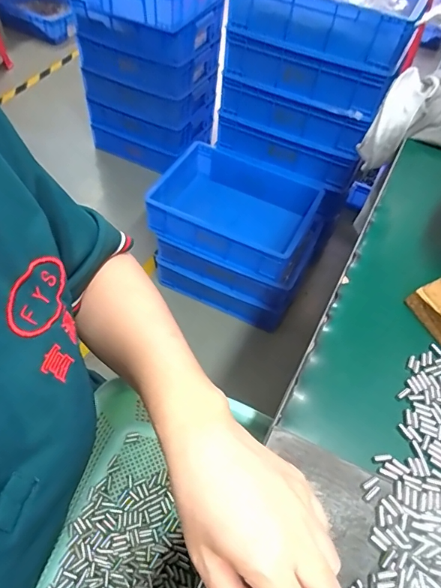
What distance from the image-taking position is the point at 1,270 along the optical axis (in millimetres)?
212

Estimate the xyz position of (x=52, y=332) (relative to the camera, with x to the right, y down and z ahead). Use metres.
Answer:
(-0.092, 0.022, 0.229)

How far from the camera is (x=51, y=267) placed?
0.23 m

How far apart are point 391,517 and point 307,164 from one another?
1049 millimetres

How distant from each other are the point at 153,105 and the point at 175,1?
345 millimetres

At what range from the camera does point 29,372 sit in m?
0.21

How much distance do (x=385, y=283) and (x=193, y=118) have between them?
4.306 feet

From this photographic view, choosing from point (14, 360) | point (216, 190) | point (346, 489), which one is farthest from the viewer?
point (216, 190)

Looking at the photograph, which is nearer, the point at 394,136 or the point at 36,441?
the point at 36,441

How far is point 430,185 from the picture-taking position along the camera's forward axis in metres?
0.52

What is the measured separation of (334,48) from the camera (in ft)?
3.20

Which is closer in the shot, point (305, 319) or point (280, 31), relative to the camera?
point (280, 31)

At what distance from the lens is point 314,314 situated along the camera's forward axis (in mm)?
1256

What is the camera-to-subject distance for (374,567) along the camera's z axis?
0.26 meters

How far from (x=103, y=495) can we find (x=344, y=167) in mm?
1014

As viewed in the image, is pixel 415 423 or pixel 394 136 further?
pixel 394 136

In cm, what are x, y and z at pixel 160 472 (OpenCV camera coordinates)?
(-6.2, 18.6, 42.5)

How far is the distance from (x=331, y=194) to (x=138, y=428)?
37.63 inches

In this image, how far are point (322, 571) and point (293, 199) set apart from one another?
1.12 m

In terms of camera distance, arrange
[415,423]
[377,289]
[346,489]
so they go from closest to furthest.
[346,489] < [415,423] < [377,289]

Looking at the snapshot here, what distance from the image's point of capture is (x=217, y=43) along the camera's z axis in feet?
4.88

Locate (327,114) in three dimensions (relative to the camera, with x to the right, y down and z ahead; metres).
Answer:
(0.257, -0.429, 1.076)

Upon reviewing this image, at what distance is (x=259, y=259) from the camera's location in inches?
42.32
